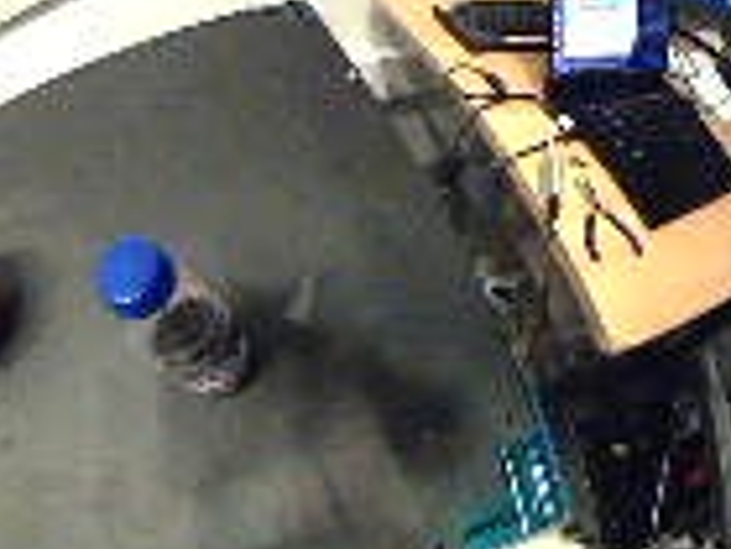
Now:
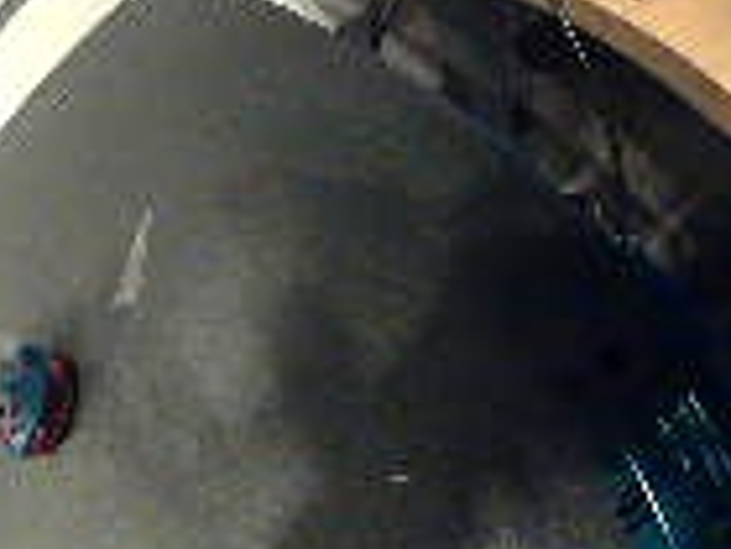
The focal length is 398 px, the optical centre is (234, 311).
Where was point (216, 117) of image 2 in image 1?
[362, 223]
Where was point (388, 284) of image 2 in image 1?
[439, 362]
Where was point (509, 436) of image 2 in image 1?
[469, 429]
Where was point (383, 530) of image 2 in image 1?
[421, 453]
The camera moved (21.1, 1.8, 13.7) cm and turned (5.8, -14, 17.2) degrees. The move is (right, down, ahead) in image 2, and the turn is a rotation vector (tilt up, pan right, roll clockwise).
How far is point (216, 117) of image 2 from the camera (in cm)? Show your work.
Match in image 1: (362, 223)
Lens distortion: too large to triangulate
Depth ≈ 23.5 cm
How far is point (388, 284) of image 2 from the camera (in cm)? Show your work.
Match in image 1: (439, 362)
Lens distortion: too large to triangulate
Depth ≈ 13.7 cm
